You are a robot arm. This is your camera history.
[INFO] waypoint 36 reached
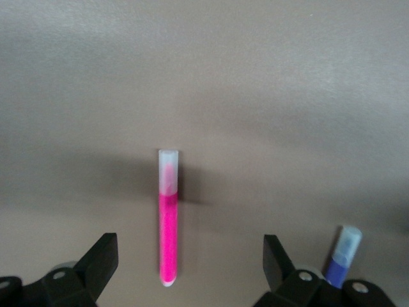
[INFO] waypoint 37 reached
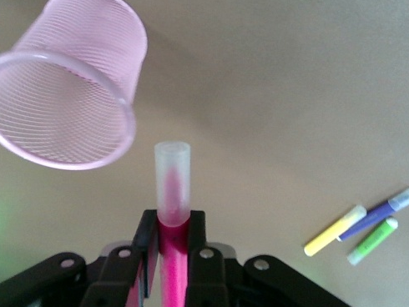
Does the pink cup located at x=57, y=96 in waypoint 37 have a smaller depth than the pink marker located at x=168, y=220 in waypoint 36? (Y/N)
N
